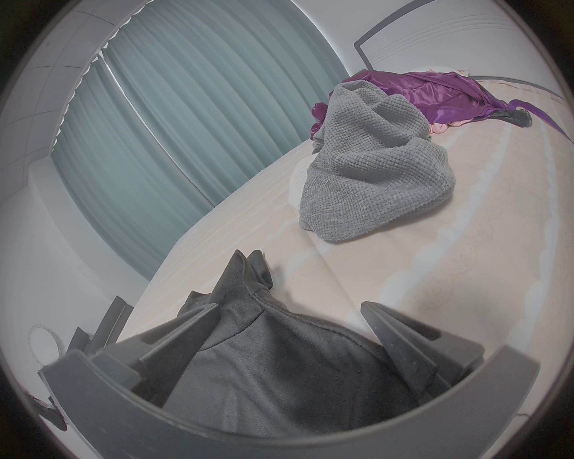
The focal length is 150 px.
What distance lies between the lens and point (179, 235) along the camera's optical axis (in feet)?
4.95

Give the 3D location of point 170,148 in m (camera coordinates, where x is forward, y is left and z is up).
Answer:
(1.071, 1.031, 0.721)

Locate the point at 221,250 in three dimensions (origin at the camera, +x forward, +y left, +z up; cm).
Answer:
(30.9, 13.6, -4.5)

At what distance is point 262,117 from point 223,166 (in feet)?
1.75

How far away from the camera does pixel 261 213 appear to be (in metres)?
0.33

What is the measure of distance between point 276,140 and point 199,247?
1134 millimetres

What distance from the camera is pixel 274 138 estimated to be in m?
1.20

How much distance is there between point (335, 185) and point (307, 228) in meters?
0.06

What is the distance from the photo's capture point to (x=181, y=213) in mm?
1393

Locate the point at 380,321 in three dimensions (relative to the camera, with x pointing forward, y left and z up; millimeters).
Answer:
(64, -48, -47)

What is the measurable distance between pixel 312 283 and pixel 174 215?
1.75 m

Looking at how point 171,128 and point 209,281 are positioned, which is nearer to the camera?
point 209,281

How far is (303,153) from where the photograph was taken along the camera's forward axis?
0.57 meters

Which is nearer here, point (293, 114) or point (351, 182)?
point (351, 182)

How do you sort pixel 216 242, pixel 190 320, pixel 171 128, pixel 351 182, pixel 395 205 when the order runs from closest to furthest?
pixel 190 320, pixel 395 205, pixel 351 182, pixel 216 242, pixel 171 128

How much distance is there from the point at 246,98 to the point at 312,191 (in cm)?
135.5

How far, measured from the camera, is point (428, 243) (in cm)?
8.6

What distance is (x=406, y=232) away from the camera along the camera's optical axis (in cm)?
10.4

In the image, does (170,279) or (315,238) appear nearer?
(315,238)

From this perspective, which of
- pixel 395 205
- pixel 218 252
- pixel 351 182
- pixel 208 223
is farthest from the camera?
pixel 208 223

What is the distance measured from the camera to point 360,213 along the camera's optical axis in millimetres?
120

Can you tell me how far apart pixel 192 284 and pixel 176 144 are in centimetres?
139.8

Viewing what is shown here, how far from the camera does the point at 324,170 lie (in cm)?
15.6
